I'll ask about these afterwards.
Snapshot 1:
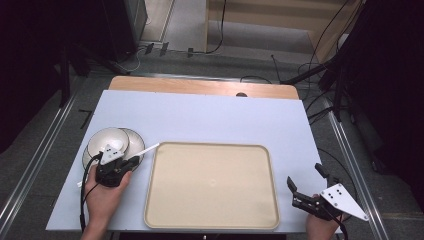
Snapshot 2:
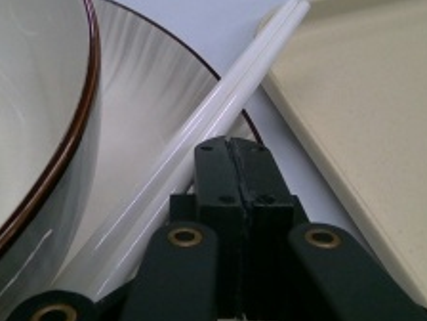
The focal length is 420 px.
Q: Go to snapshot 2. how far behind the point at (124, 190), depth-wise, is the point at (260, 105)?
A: 3.5 centimetres
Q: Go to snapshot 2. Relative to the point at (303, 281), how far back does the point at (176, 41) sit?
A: 6.5 centimetres
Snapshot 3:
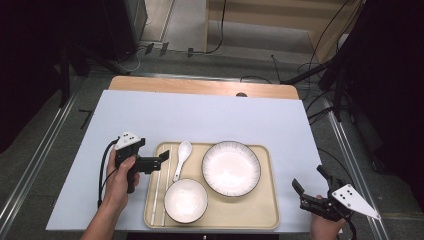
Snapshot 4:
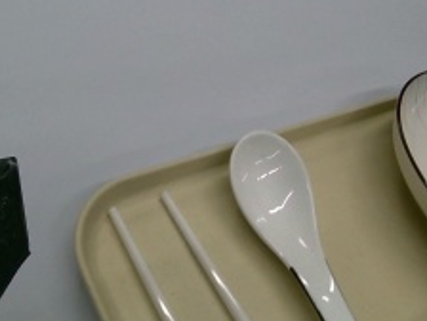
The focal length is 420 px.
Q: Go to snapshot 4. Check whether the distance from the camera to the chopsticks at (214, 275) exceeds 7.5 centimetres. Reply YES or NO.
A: YES
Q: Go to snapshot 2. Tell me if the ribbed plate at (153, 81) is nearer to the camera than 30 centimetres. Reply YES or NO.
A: YES
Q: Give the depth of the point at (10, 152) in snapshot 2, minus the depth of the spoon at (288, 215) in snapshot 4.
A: -6.2 centimetres
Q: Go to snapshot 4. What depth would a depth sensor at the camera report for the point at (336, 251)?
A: 20.3 centimetres
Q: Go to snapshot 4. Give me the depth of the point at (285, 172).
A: 20.3 centimetres
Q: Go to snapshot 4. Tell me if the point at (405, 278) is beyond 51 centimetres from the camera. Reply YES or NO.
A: NO
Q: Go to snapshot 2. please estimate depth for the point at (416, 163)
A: 15.6 centimetres
